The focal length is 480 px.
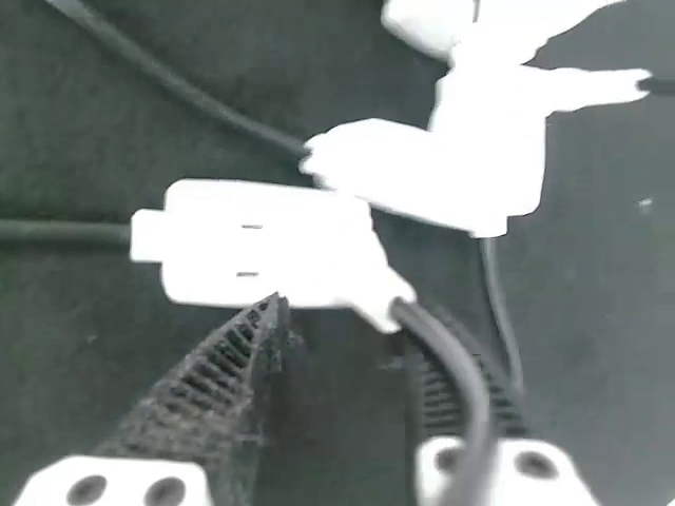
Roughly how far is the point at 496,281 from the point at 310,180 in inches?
3.71

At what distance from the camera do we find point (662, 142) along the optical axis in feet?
0.83

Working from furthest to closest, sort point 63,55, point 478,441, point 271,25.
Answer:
point 271,25 → point 63,55 → point 478,441

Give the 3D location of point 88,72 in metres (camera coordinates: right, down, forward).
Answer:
(-0.061, -0.043, 0.120)

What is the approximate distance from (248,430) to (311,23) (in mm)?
117

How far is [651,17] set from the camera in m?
0.24

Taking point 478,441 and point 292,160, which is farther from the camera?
point 292,160

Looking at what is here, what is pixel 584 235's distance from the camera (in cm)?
22.3

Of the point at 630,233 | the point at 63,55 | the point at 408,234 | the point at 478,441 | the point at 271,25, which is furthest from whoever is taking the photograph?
the point at 630,233

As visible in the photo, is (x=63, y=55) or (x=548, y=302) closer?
(x=63, y=55)

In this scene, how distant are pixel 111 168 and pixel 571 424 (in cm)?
22.1

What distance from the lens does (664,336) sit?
0.26 m

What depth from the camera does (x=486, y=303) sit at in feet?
0.65

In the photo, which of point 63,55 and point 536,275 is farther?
point 536,275

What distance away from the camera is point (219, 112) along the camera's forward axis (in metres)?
0.13

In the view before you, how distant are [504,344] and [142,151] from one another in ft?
0.52

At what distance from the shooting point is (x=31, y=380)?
0.382 ft

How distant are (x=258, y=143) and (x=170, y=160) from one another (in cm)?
2.6

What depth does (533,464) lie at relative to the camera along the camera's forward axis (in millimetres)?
77

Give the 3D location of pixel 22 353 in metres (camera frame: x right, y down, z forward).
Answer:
(-0.074, 0.026, 0.115)

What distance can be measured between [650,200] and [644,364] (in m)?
0.09

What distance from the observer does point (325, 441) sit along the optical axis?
0.16m

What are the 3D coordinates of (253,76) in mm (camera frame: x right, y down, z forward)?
(-23, -49, 140)
